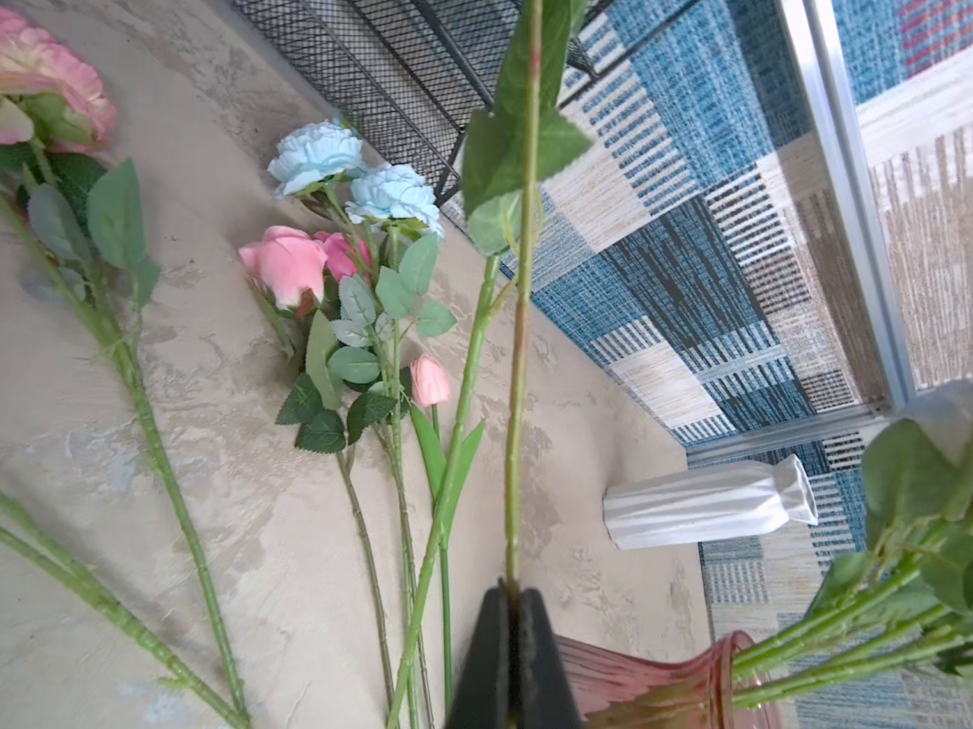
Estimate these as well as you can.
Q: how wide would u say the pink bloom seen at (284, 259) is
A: Approximately 4.8 centimeters
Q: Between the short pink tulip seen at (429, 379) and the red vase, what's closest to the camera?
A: The red vase
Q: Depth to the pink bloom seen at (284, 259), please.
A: Approximately 29.6 centimeters
